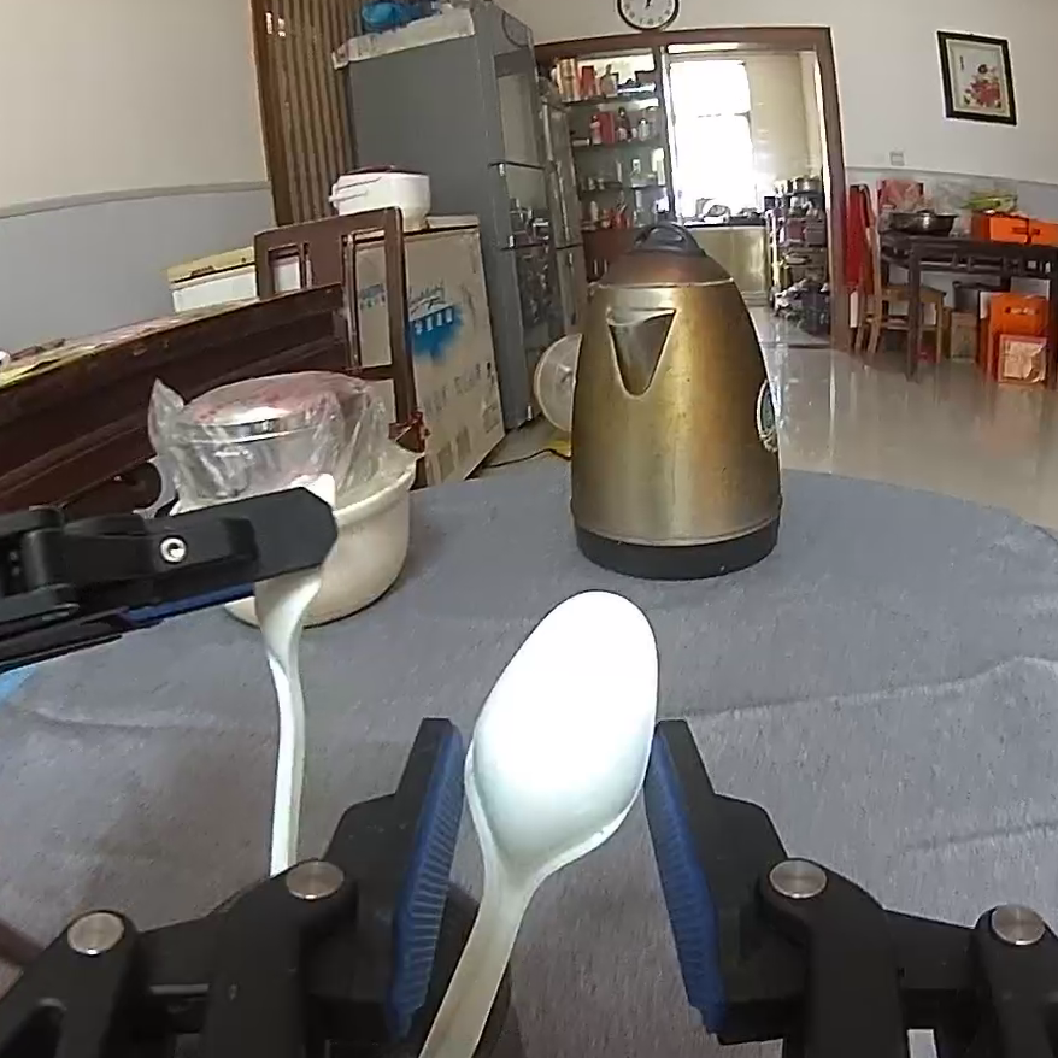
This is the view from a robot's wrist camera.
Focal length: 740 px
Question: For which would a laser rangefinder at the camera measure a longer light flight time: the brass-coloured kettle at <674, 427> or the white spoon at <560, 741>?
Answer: the brass-coloured kettle

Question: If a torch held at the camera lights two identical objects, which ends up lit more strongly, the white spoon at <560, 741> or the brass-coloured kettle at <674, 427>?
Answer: the white spoon

